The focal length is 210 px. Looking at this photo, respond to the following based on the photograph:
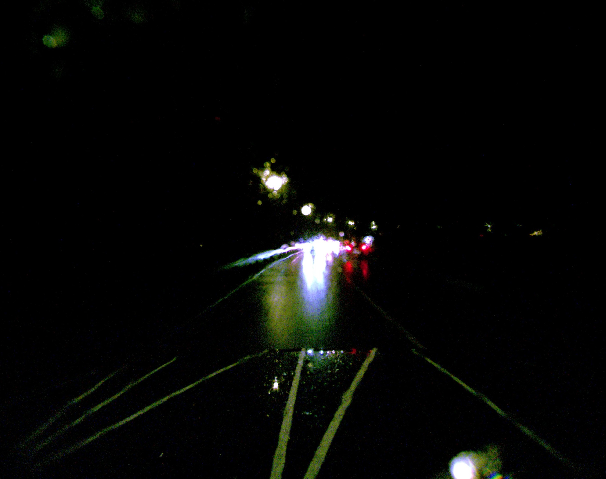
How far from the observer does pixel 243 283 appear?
820cm

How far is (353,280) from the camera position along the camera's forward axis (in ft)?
28.2

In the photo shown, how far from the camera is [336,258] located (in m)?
17.9

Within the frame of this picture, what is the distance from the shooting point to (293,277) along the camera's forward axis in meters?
9.45

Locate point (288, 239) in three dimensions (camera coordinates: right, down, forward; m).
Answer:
(-4.39, -0.59, 58.33)

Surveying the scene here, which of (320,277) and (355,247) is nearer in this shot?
(320,277)

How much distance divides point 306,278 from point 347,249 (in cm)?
758

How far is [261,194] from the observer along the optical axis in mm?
17648

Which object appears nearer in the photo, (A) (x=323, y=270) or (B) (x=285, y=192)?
(A) (x=323, y=270)

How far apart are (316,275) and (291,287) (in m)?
2.46

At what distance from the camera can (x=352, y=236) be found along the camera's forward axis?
16.0 metres

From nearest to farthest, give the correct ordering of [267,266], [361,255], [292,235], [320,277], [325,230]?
1. [320,277]
2. [267,266]
3. [361,255]
4. [292,235]
5. [325,230]

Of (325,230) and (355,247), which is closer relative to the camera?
(355,247)

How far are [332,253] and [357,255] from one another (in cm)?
825

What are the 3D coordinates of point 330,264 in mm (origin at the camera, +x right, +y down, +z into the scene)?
(1705, 1460, 13693)

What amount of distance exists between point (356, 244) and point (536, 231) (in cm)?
1229

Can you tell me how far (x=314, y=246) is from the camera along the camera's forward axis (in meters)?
28.1

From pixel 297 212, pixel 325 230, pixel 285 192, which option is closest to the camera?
pixel 285 192

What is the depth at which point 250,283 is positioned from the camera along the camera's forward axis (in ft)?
27.6

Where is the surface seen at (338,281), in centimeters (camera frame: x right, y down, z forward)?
(139, 156, 853)

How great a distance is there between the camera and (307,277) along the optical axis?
9369mm

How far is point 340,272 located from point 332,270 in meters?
0.81

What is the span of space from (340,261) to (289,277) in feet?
23.7
